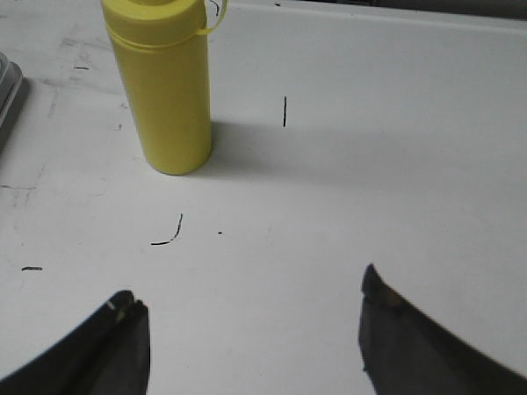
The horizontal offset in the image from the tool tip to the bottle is 2.1 inches to the left.
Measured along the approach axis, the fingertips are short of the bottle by 6.7 inches.
